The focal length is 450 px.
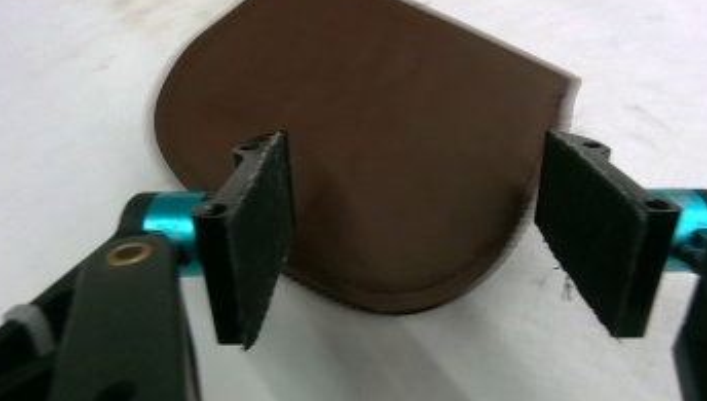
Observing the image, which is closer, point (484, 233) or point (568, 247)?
point (568, 247)

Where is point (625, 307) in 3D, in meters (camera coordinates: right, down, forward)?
(0.046, 0.018, 0.073)

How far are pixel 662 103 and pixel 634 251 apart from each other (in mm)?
94

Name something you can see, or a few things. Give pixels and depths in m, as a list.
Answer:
- flat brown leather pouch [364, 159]: 0.126 m

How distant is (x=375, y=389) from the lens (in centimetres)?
11.3

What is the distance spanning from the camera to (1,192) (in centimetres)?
15.2

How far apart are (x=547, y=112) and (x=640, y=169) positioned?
1.28 inches

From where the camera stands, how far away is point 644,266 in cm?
7.0

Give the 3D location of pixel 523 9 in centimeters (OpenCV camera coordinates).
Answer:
(6.3, -7.1, 15.9)

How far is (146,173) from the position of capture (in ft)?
0.483

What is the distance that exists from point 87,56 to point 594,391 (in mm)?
202

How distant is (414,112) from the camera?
132mm

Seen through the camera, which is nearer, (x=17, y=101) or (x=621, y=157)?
(x=621, y=157)

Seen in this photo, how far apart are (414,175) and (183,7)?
0.407 ft

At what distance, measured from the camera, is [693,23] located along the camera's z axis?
0.485 ft

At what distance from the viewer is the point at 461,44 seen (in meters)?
0.147

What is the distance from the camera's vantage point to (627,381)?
0.348ft

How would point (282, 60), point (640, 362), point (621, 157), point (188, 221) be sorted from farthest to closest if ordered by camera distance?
point (282, 60)
point (621, 157)
point (640, 362)
point (188, 221)
